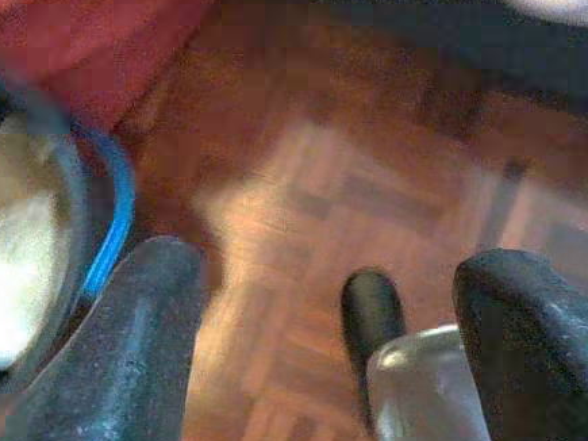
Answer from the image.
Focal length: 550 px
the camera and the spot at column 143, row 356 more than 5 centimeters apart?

Yes

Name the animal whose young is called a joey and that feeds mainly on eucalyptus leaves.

It is the koala.

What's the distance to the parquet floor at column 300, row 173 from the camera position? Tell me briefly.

Around 67.1 centimeters.

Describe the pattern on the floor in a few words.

Parquet of small wooden strips

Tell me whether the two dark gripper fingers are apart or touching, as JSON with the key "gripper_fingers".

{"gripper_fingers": "apart"}

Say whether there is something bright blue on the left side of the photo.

Yes, a blue curved strip.

